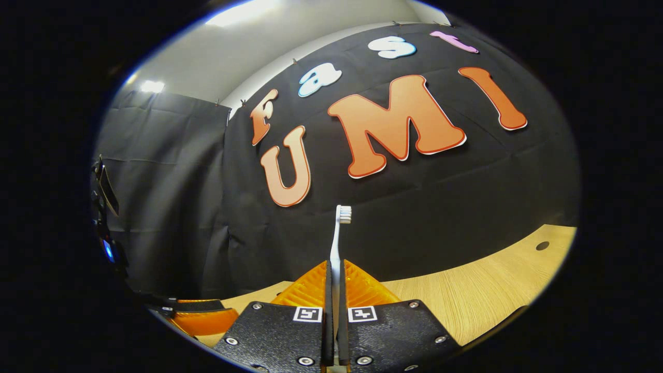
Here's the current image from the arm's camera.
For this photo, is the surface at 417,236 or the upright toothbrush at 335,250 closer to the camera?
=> the upright toothbrush at 335,250
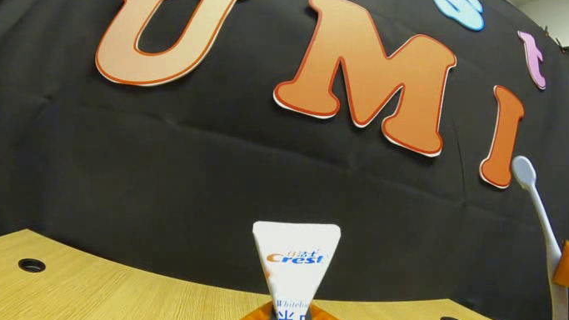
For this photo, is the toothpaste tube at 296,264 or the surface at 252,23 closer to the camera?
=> the toothpaste tube at 296,264
